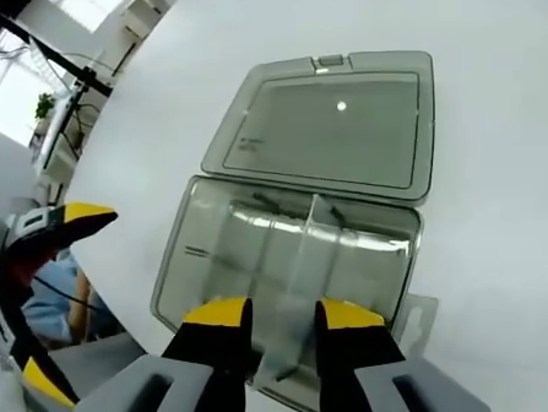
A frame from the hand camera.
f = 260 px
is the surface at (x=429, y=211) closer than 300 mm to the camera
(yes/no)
yes
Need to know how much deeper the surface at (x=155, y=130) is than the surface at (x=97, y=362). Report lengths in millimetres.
153
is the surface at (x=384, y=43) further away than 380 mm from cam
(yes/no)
no
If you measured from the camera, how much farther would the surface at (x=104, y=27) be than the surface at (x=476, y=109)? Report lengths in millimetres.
2926
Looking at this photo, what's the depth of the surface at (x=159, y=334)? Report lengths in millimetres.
224
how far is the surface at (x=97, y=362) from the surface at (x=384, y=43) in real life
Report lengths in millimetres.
436
